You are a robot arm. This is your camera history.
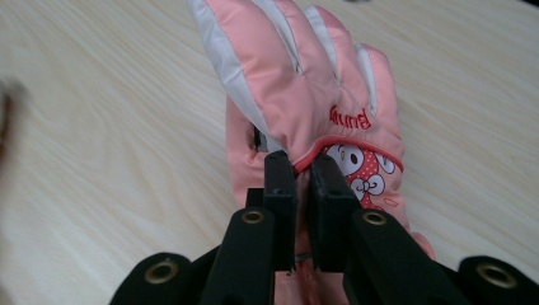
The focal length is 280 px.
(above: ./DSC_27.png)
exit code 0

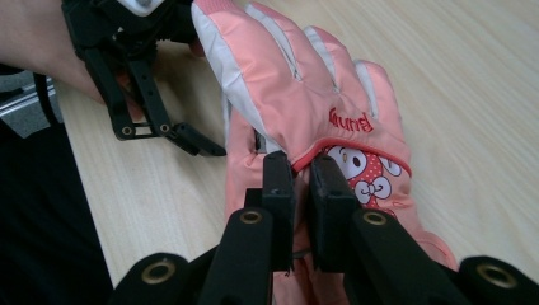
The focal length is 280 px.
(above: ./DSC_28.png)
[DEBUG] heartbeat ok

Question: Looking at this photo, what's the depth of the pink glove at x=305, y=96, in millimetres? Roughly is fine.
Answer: about 107 mm

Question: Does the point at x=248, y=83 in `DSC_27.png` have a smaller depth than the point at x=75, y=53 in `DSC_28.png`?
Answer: yes

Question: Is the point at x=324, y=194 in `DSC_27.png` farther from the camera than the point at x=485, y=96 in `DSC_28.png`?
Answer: no

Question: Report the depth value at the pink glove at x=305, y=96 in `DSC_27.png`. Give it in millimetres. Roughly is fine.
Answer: about 108 mm

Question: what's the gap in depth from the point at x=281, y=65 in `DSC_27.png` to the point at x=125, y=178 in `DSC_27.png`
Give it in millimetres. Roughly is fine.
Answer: about 88 mm

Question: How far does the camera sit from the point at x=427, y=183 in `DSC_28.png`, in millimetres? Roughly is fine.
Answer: about 199 mm

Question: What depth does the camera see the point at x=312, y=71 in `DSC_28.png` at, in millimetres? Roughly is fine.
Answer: about 120 mm

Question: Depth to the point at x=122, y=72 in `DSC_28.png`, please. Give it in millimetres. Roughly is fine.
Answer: about 176 mm

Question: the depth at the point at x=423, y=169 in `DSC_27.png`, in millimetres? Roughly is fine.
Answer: about 193 mm

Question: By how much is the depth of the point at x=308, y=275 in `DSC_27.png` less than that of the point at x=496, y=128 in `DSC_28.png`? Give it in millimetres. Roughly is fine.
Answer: 110 mm

